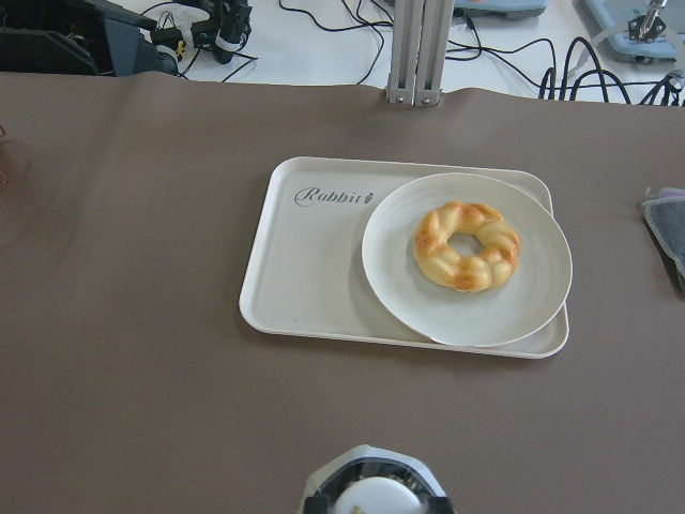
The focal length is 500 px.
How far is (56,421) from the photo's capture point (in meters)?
0.434

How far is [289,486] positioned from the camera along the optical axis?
15.76 inches

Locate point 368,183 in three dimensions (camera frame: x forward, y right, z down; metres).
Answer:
(0.567, 0.029, -0.087)

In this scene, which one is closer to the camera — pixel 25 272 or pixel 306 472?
pixel 306 472

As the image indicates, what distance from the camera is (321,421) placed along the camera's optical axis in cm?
42.7

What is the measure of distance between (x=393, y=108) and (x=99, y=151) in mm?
367

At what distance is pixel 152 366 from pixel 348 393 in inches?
7.16

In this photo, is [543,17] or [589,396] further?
[543,17]

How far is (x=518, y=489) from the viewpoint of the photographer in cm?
39.4

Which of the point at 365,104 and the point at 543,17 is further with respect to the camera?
the point at 543,17

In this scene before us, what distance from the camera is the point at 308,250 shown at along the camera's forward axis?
0.521 m

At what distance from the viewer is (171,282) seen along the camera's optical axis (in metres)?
0.505

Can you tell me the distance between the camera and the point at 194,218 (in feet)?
1.799

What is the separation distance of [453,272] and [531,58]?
557 mm

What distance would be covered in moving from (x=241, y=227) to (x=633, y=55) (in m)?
0.707

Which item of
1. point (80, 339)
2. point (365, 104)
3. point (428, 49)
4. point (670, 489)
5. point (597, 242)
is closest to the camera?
point (670, 489)

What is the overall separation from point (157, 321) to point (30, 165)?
0.948 feet

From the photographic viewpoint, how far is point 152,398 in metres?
0.442

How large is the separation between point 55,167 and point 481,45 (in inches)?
27.33

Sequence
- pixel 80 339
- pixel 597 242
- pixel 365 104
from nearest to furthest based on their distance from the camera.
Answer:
1. pixel 80 339
2. pixel 597 242
3. pixel 365 104

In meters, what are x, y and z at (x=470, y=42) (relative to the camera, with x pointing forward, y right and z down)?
(0.870, 0.222, -0.380)

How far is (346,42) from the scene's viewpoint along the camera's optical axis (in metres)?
0.886

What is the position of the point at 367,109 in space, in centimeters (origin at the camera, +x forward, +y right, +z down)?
(63.3, 3.1, -19.1)
